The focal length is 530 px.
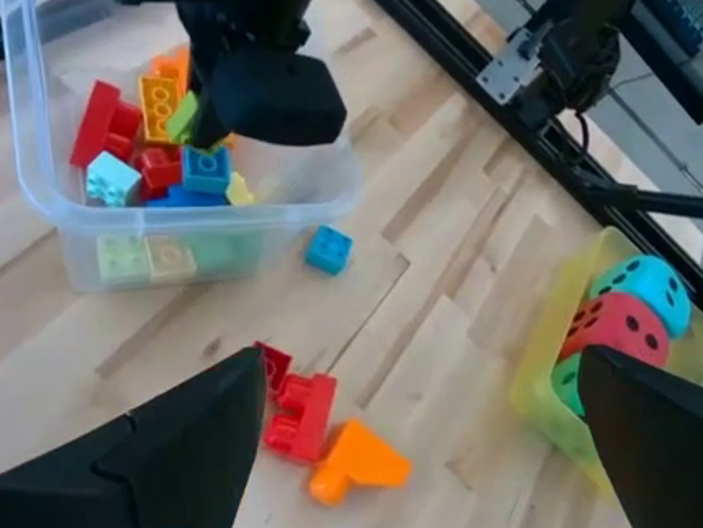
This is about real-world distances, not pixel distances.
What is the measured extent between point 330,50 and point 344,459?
445 mm

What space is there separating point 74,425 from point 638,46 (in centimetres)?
107.5

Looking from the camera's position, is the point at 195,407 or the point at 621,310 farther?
the point at 621,310

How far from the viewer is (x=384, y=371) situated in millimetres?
469

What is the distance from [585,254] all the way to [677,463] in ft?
1.88

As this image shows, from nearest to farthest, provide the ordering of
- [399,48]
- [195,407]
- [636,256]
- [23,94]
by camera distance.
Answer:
[195,407], [23,94], [636,256], [399,48]

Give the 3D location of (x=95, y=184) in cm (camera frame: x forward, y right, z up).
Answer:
(39.8, -18.6, 5.8)

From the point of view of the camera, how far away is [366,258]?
510mm

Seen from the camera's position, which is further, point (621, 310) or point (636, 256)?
point (636, 256)

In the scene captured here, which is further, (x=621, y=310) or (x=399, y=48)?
(x=399, y=48)

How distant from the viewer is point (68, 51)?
462mm

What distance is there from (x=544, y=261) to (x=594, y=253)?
59 millimetres

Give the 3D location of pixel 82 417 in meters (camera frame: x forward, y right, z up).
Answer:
(0.355, -0.177, -0.101)

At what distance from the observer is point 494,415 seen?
49.9 cm

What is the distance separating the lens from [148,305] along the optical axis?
0.40m

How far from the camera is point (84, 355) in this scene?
14.62 inches

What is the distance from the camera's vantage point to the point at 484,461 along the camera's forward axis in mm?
473

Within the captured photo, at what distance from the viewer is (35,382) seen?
0.35 meters

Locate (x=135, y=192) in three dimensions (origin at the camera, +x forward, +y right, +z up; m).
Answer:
(0.414, -0.164, 0.054)

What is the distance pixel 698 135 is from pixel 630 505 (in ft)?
11.05

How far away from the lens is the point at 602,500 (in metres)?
0.51

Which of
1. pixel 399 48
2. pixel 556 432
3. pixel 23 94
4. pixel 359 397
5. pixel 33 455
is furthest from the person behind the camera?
pixel 399 48

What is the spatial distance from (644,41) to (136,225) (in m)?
1.01
